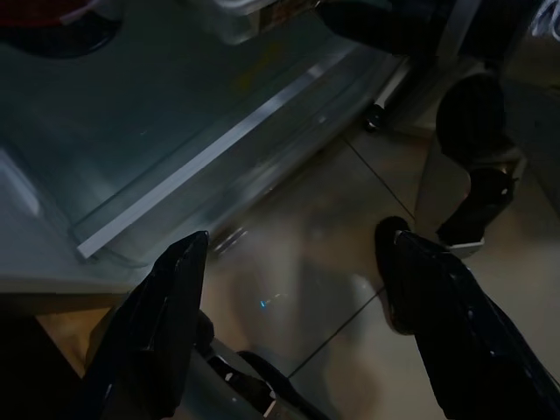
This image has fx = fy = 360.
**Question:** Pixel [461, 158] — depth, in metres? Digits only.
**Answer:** 0.358

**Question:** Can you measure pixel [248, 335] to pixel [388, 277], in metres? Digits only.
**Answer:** 0.247

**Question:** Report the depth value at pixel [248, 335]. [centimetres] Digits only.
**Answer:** 54.7

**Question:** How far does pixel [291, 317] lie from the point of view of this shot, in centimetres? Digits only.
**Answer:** 56.6

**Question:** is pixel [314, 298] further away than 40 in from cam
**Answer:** No.

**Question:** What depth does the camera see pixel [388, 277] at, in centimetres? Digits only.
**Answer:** 59.3

